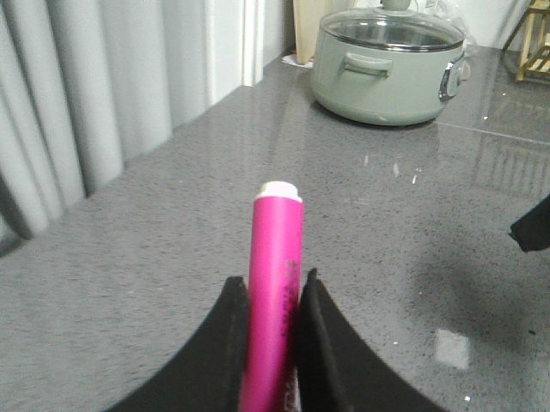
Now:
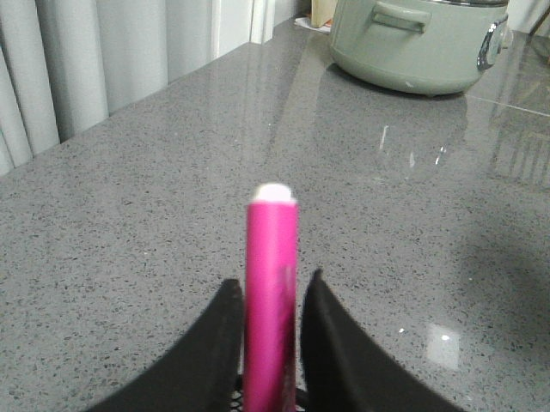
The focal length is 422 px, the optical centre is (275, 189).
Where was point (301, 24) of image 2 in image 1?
[288, 62]
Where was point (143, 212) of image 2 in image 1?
[156, 254]
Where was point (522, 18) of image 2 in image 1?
[497, 33]
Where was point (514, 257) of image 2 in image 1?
[460, 272]
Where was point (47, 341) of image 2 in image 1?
[87, 362]
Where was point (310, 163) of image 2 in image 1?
hidden
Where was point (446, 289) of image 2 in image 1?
[400, 303]
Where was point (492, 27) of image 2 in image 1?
[449, 65]
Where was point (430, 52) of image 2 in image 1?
[396, 92]
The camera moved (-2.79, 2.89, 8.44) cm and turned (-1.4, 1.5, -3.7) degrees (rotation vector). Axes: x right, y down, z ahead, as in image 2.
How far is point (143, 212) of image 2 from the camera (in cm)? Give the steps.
Match in image 1: (156, 254)
Lens distortion: small
Corrected for the turn = (156, 254) rotated by (1.4, -1.5, 3.7) degrees = (141, 236)
Shift in y = 236 - 212 = 24 px
Pixels from centre = 236 - 189 = 47 px
Depth = (focal length × move down - pixels from centre × move ahead) / shift = (422 × 2.89 - 47 × 8.44) / 24 = (1219.58 - 396.68) / 24 = 822.9 / 24 = 34.3 cm
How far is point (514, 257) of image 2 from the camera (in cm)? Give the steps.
Match in image 1: (460, 272)
Lens distortion: small
Corrected for the turn = (460, 272) rotated by (1.4, -1.5, 3.7) degrees = (441, 272)
Shift in x = 441 - 514 = -73 px
Pixels from centre = 441 - 275 = 166 px
Depth = (focal length × move right - pixels from centre × move ahead) / shift = (422 × (-2.79) - 166 × 8.44) / (-73) = (-1177.38 - 1401.04) / (-73) = -2578.42 / (-73) = 35.3 cm
